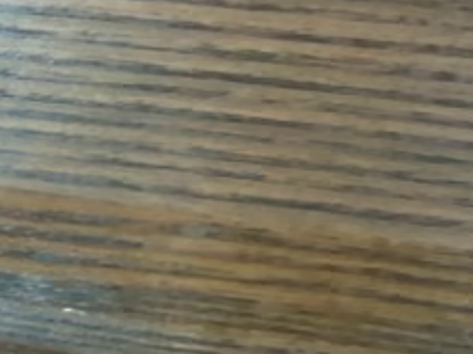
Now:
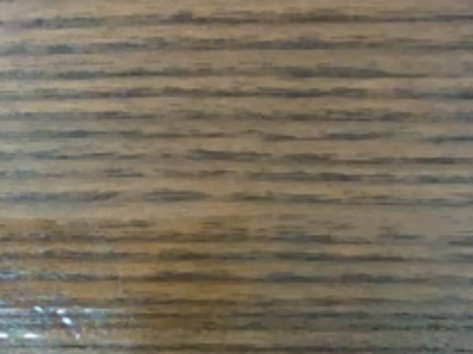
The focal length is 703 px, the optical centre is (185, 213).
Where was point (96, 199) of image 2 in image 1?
[434, 225]
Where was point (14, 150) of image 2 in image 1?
[367, 166]
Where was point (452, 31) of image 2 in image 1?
out of view
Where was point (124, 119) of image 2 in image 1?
out of view
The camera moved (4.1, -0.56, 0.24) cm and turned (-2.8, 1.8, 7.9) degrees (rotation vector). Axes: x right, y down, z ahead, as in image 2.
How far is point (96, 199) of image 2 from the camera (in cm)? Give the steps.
In image 1: (434, 225)
Lens distortion: small
Corrected for the turn = (434, 225) rotated by (2.8, -1.8, -7.9) degrees = (407, 158)
Disparity in x = 407 − 96 = 311 px
Pixels from centre = 407 − 185 = 222 px
Depth = (focal length × move right − pixels from centre × move ahead) / disparity = (703 × 4.1 − 222 × 0.24) / 311 = (2882.3 − 53.28) / 311 = 2829.02 / 311 = 9.1 cm
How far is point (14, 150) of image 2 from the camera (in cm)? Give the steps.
In image 1: (367, 166)
Lens distortion: small
Corrected for the turn = (367, 166) rotated by (2.8, -1.8, -7.9) degrees = (334, 109)
Disparity in x = 334 − 14 = 320 px
Pixels from centre = 334 − 185 = 149 px
Depth = (focal length × move right − pixels from centre × move ahead) / disparity = (703 × 4.1 − 149 × 0.24) / 320 = (2882.3 − 35.76) / 320 = 2846.54 / 320 = 8.9 cm
